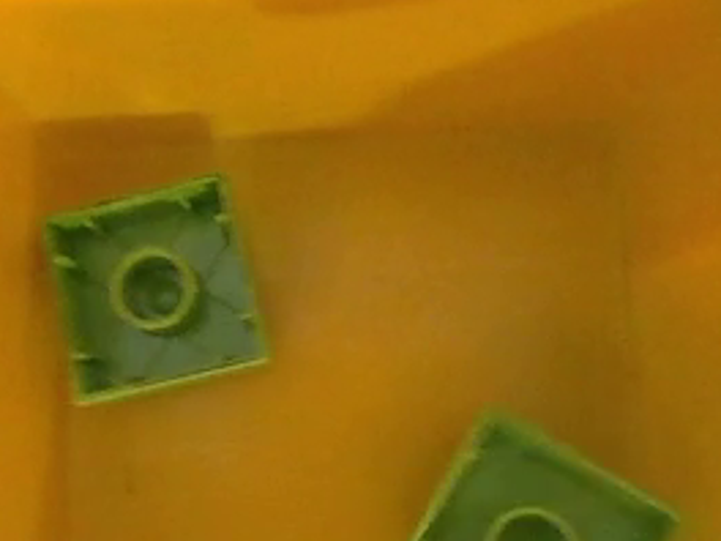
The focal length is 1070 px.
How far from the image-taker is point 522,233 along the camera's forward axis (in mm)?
192

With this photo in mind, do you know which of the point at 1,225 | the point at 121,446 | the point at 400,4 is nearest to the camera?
the point at 400,4

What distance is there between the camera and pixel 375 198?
0.19m

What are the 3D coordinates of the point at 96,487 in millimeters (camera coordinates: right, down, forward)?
(-46, 38, 185)

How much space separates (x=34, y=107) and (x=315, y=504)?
8.2cm

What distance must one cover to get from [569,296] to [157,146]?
3.01 inches

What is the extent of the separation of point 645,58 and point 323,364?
0.07m

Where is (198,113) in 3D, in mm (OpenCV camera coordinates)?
(-27, -26, 172)

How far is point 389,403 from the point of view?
189 millimetres

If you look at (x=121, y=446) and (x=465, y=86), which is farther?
(x=121, y=446)

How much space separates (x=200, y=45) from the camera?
14.0 cm

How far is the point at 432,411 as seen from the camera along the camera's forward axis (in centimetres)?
18.9

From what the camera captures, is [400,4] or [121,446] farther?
[121,446]

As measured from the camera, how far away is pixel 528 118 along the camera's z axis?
184 mm

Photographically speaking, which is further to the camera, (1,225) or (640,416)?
(640,416)

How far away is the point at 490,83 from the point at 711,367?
0.05 meters

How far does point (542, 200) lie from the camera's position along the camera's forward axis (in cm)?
19.2

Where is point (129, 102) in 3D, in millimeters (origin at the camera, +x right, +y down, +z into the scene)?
(-36, -26, 164)

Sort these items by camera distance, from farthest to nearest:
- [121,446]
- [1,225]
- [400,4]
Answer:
[121,446], [1,225], [400,4]

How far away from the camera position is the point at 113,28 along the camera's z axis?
0.13m

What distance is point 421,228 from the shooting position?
0.19m

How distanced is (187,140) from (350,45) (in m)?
0.05

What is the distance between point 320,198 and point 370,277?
0.02 meters
